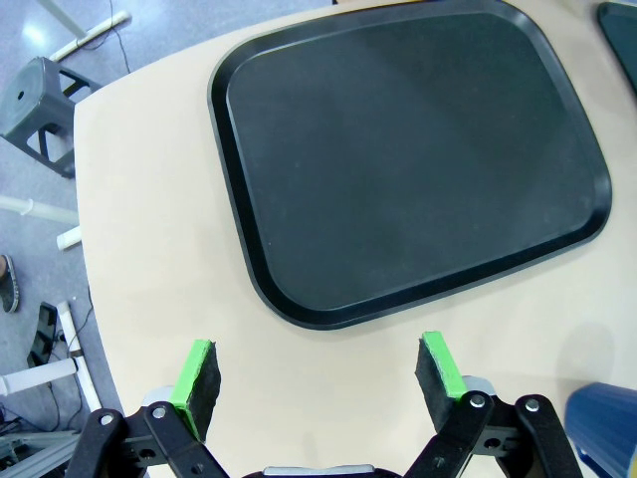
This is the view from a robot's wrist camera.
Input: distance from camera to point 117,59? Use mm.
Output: Looks like 1298 mm.
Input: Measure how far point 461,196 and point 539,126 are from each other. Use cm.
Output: About 11.4 cm apart.
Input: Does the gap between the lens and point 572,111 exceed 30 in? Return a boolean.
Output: false
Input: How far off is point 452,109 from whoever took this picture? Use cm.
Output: Depth: 28.5 cm.
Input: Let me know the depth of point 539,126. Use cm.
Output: Somewhere near 27.9 cm.
